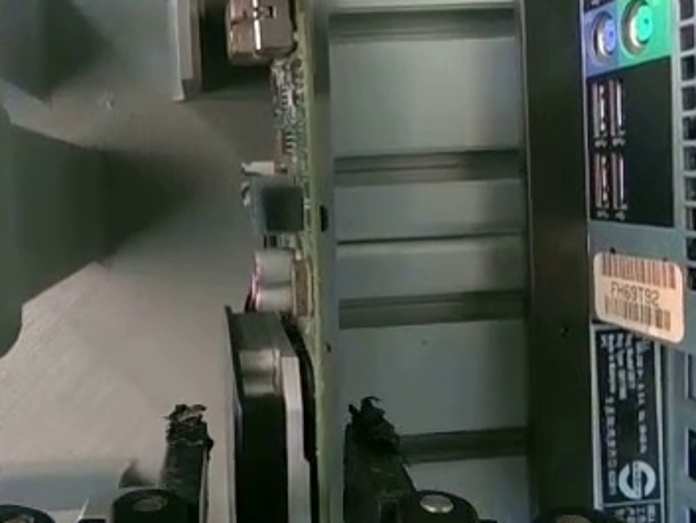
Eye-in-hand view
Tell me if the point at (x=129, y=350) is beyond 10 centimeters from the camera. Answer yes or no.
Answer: Yes
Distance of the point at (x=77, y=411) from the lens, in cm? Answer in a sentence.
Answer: The estimated depth of the point at (x=77, y=411) from the camera is 20.6 centimeters.
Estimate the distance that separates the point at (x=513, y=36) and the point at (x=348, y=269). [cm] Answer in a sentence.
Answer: Measured in 3D, the distance from the point at (x=513, y=36) to the point at (x=348, y=269) is 8.0 centimeters.
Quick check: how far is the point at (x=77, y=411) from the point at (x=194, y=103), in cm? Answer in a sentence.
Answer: The direct distance between the point at (x=77, y=411) and the point at (x=194, y=103) works out to 8.9 centimeters.
